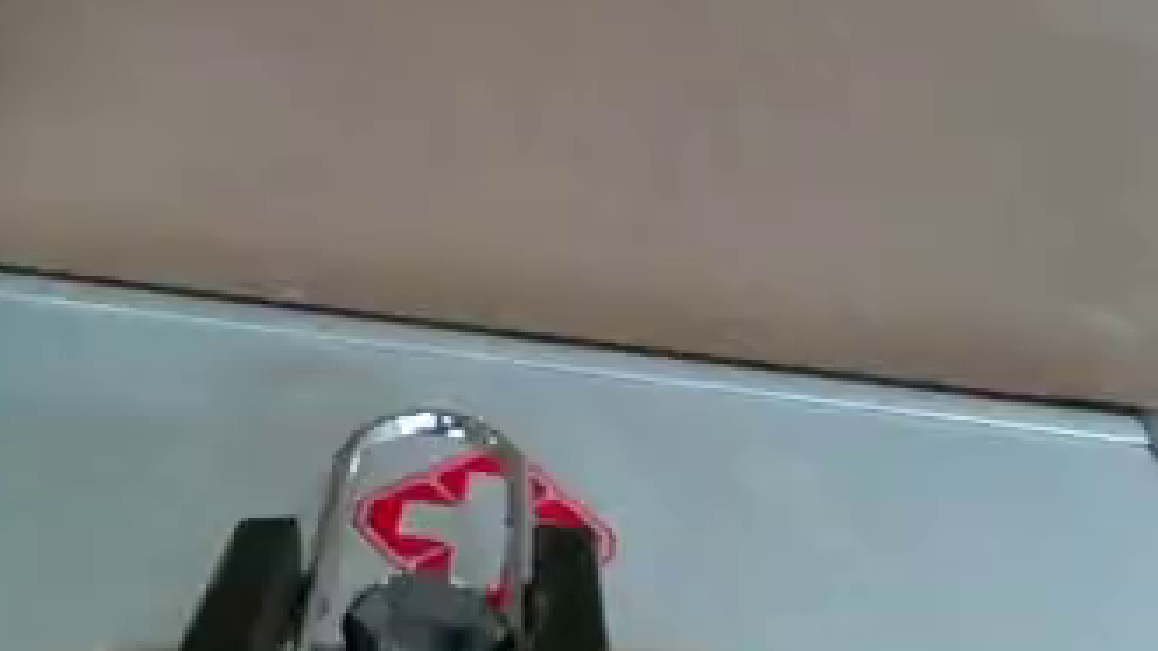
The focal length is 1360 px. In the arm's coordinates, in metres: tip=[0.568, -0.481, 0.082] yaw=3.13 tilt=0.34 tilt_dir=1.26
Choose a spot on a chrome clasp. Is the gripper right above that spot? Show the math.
Chrome clasp: pixel (421, 523)
Where the gripper would land: (420, 596)
Offset right in the image ≈ -0.005 m
Offset up in the image ≈ -0.011 m (measured in the arm's xy plane; from this camera angle, the point appears above the landing spot)
Image right, in the arm's axes = (cos(yaw), sin(yaw)) = (cos(3.13), sin(3.13)) = (-1.000, 0.012)
Image up, in the arm's axes = (-sin(yaw), cos(yaw)) = (-0.012, -1.000)
Move = offset right · image right + offset up · image up = -0.005 · (-1.000, 0.012) + (-0.011) · (-0.012, -1.000) = (0.005, 0.011) m
New position = tip + move = (0.568, -0.481) + (0.005, 0.011) = (0.573, -0.470) m
Length of the move = √(0.005² + 0.011²) = 0.012 m
Lined up (within 0.02 m)? 0.012 < 0.02, so yes
